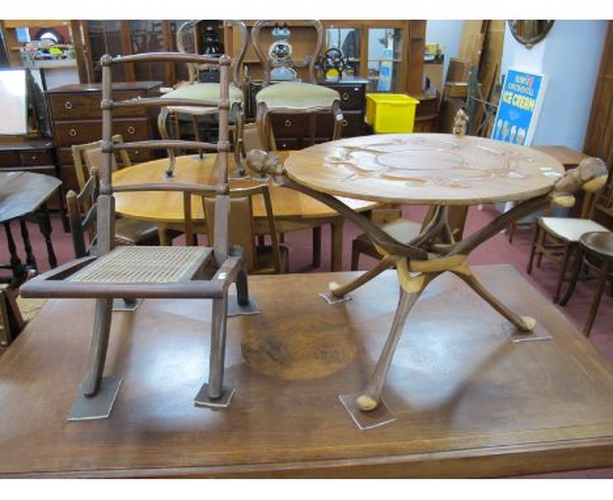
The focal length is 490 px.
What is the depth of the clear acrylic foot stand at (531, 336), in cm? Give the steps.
Opposite edges: (505, 332), (549, 332)
True span ≈ 14.8 cm
Span in the image = 549 - 505 = 44 px
Depth = focal length × true span / span in the image = 490 × 14.8 / 44 = 164.8 cm
